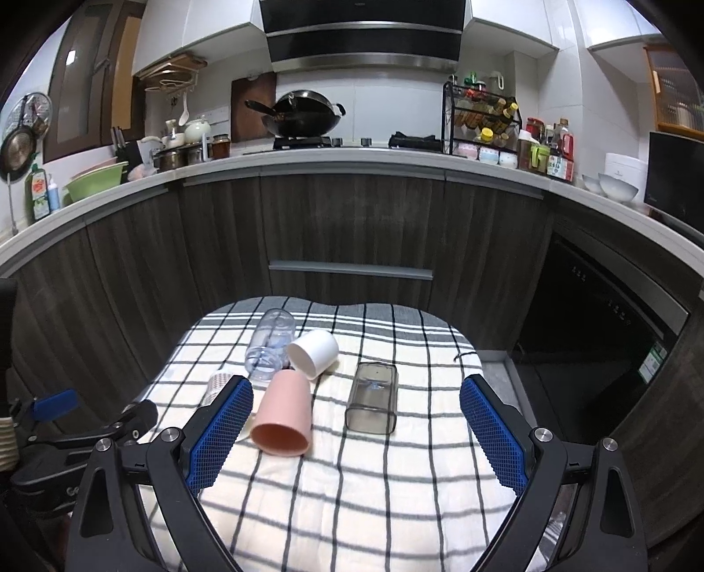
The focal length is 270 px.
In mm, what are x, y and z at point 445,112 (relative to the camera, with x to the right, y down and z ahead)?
(436, -932, 1034)

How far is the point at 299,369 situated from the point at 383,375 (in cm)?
13.9

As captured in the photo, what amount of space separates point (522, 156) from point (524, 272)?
520 millimetres

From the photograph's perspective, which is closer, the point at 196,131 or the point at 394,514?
the point at 394,514

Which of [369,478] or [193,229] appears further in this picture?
[193,229]

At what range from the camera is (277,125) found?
0.862 meters

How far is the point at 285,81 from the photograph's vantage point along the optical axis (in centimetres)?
102.1

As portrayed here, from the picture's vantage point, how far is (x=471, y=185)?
0.734m

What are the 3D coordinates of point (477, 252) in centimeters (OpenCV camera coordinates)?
(41.4, -17.3, 85.0)

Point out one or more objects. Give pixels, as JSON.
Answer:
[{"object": "dark dishwasher", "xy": [603, 335]}]

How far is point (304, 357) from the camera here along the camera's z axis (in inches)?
15.94

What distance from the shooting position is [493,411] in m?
0.083

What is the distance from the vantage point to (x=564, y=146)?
2.069ft

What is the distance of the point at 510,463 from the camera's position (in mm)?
65

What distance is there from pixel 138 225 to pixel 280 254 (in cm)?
54.5

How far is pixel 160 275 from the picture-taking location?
0.817m

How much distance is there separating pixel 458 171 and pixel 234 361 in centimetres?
78.6

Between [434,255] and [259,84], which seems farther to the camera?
[259,84]
